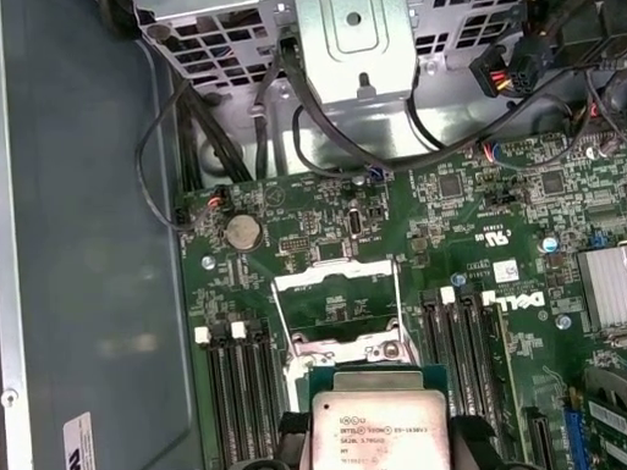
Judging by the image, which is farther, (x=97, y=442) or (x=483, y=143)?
(x=483, y=143)

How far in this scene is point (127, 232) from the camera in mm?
237

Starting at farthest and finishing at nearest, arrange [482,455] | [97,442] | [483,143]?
1. [483,143]
2. [97,442]
3. [482,455]

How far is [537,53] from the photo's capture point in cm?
18.9

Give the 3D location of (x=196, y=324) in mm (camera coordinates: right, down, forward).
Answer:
(-68, 52, 286)

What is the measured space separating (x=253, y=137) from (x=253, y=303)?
10.6 cm

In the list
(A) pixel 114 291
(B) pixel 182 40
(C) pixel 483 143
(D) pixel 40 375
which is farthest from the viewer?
(C) pixel 483 143

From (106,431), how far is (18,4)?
0.534ft

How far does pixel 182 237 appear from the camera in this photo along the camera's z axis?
0.29 metres

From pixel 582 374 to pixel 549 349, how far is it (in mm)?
22

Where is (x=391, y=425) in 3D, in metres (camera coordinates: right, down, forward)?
(0.024, 0.057, 0.145)

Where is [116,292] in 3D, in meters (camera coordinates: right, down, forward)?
(-0.087, 0.025, 0.218)

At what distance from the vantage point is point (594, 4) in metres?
0.20

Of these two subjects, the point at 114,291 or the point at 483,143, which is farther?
the point at 483,143

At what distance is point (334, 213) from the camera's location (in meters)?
0.28

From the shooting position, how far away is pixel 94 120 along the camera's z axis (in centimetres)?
21.9

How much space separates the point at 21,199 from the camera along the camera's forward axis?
15.0 cm

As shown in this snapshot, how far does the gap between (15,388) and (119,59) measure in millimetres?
178

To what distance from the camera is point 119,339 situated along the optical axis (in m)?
0.21

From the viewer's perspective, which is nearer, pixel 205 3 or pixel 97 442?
pixel 97 442

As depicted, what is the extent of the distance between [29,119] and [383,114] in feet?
0.64

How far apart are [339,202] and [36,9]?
16.9 centimetres

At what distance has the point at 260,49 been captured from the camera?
0.26 meters
